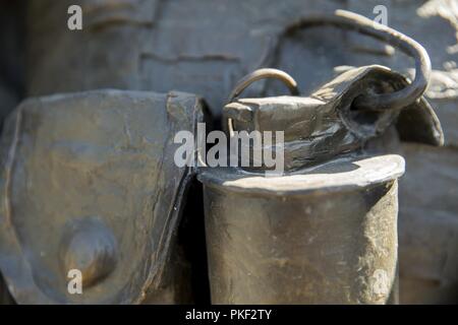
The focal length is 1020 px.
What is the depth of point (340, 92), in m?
0.434
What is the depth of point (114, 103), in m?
0.471
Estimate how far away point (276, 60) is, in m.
0.519
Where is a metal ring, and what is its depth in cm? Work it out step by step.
Position in the image: (384, 37)
Opposite edges: (317, 14), (422, 91)
Span in pixels = √((422 - 317)² + (91 - 14)²) = 130 px
Real span ≈ 5.8 cm
Depth = focal length · real span / span in pixels = 1020 · 5.8 / 130 = 45.5 cm
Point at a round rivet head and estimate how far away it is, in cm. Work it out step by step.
Position in the image: (89, 250)
Opposite edges: (81, 219), (96, 283)
Span in pixels = √((96 - 81)² + (283 - 219)²) = 66 px
Real span ≈ 3.0 cm
Depth = focal length · real span / span in pixels = 1020 · 3.0 / 66 = 46.4 cm
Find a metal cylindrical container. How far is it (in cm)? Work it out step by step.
Position in the image: (303, 233)
Opposite edges: (208, 243), (395, 224)
Span in pixels = √((395 - 208)² + (243 - 224)²) = 188 px
Real span ≈ 7.7 cm
Depth = focal length · real span / span in pixels = 1020 · 7.7 / 188 = 41.8 cm
